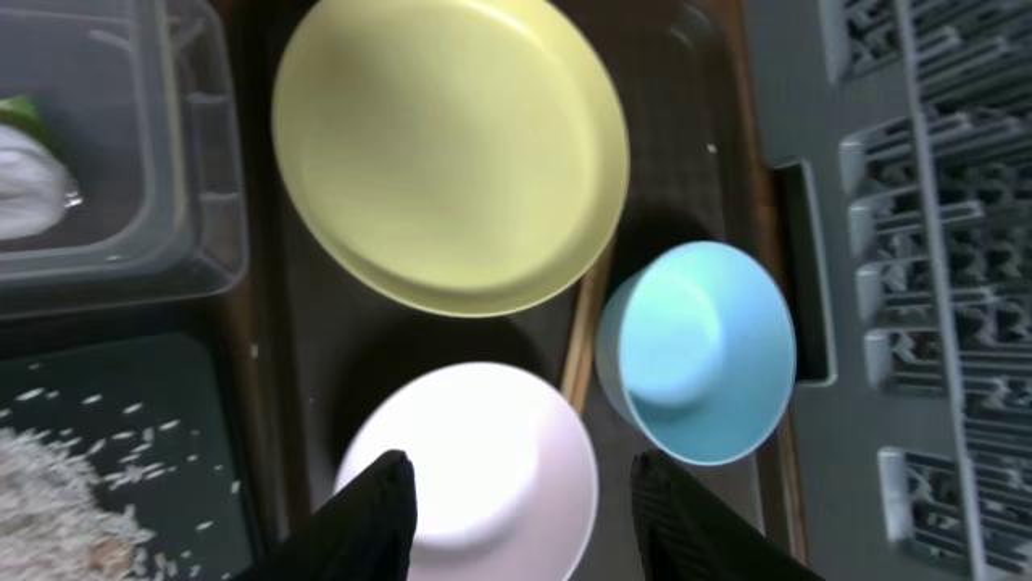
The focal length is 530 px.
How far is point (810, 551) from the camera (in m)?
0.355
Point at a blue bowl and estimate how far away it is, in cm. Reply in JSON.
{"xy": [697, 336], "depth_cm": 32.8}
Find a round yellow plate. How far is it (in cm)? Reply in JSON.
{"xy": [449, 129], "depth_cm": 28.1}
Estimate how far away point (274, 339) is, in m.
0.243
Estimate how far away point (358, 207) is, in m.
0.261
